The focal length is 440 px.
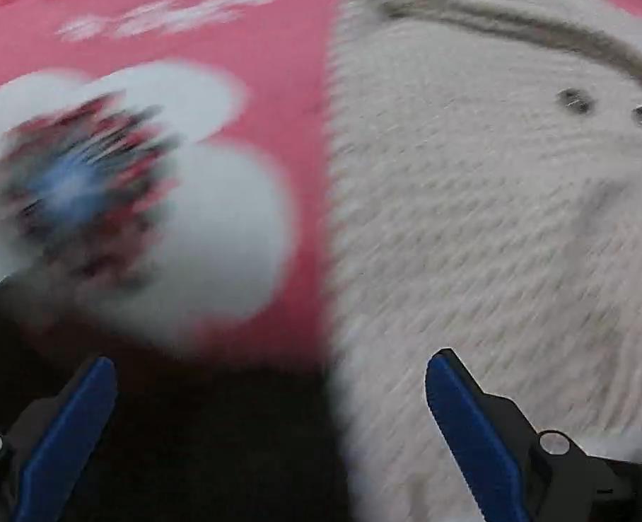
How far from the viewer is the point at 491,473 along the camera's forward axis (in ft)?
0.247

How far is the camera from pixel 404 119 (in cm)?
23.7

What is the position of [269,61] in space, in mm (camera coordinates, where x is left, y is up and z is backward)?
(33, 135, -273)

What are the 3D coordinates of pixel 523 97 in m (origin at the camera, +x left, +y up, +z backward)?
(-0.143, 0.110, -0.264)

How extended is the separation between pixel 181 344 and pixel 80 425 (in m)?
0.149

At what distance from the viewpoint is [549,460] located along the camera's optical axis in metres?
0.068

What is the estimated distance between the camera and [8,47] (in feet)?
0.915

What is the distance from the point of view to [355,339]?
0.587 ft

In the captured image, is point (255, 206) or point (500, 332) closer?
point (500, 332)

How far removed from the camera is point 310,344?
0.703 ft

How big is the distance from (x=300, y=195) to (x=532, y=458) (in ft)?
0.567

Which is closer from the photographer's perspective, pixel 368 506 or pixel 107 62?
pixel 368 506

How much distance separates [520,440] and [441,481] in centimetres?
9.6

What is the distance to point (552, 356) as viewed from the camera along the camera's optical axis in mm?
186

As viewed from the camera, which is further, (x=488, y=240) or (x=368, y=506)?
(x=488, y=240)

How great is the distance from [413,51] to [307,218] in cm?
16.0

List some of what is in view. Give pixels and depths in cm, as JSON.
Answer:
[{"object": "pink floral bed", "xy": [156, 26], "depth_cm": 29.3}]

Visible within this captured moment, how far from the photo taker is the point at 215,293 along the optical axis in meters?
0.216
